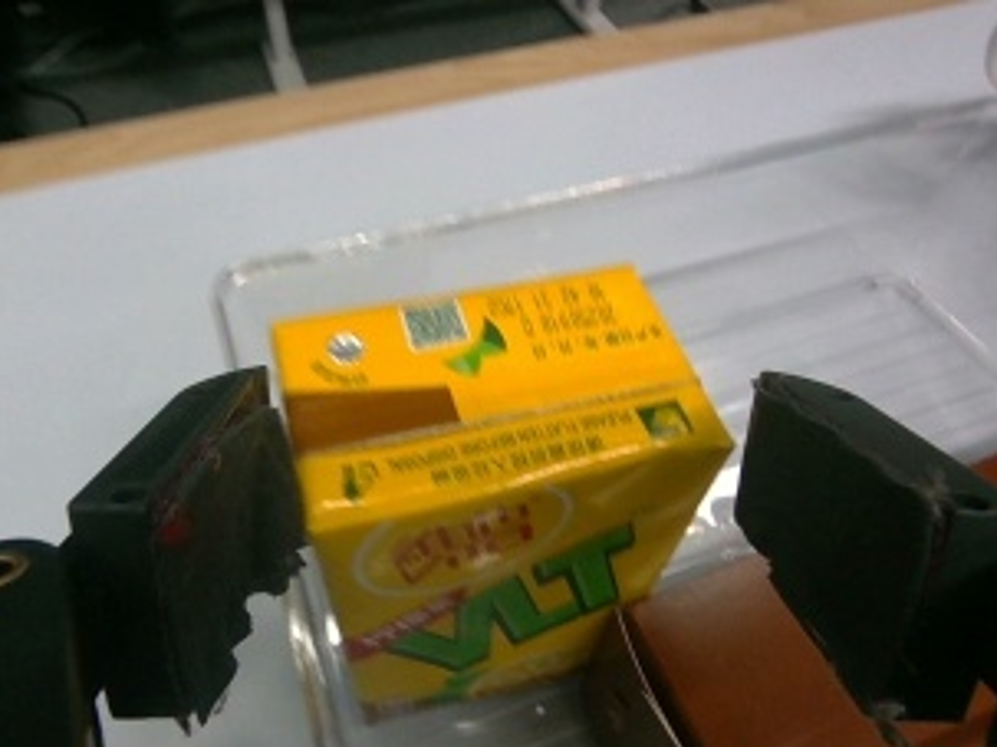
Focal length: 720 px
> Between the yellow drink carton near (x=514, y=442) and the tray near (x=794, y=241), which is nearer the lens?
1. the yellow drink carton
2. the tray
1
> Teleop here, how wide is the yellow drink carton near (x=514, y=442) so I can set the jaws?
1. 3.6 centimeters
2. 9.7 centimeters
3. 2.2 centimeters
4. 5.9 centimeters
4
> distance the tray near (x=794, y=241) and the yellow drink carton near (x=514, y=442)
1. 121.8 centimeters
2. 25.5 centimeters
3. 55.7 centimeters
2
